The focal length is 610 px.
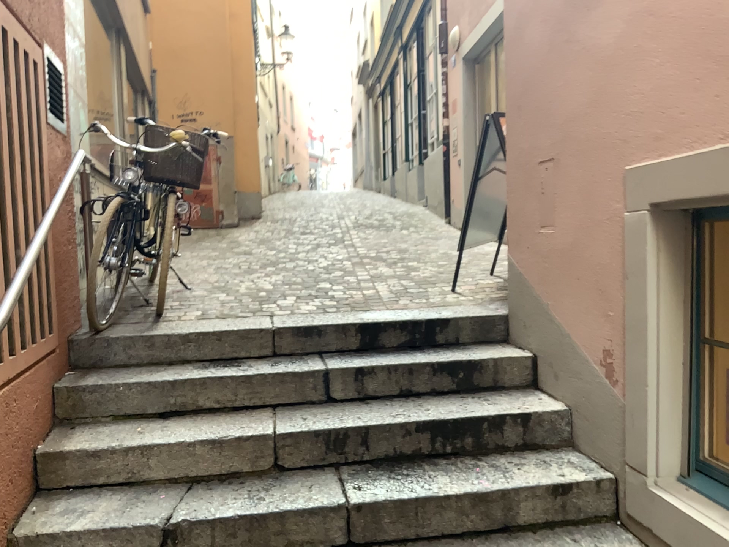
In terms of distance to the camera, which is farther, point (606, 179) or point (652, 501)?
point (606, 179)

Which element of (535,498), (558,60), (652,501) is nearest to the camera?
(652,501)

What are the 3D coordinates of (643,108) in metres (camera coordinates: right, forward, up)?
(0.94, 2.01, 0.54)

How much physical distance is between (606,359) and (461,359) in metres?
0.77

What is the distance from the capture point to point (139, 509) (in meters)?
2.16

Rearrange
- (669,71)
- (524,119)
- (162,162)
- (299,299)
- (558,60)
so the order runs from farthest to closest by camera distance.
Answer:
(299,299) → (162,162) → (524,119) → (558,60) → (669,71)

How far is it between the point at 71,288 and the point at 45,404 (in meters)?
0.73

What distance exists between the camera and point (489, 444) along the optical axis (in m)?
2.53

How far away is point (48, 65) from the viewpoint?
107 inches

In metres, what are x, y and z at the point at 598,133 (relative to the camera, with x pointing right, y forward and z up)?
(0.90, 2.29, 0.52)

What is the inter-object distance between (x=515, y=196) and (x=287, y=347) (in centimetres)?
138

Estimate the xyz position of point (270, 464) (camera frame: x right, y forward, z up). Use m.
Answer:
(-0.34, 2.38, -0.74)

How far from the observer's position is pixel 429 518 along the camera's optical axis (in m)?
2.18

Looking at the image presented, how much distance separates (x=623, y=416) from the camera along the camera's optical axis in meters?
2.17

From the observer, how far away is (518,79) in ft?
9.96

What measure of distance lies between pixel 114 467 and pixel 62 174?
1355mm

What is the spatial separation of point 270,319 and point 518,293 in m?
1.33

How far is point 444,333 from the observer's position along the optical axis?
334cm

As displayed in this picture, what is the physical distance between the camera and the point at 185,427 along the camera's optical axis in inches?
97.0

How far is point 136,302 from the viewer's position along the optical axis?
3727 millimetres

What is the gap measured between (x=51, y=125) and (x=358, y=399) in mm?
1818

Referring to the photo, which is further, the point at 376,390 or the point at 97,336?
the point at 97,336

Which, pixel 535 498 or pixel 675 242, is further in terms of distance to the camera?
pixel 535 498
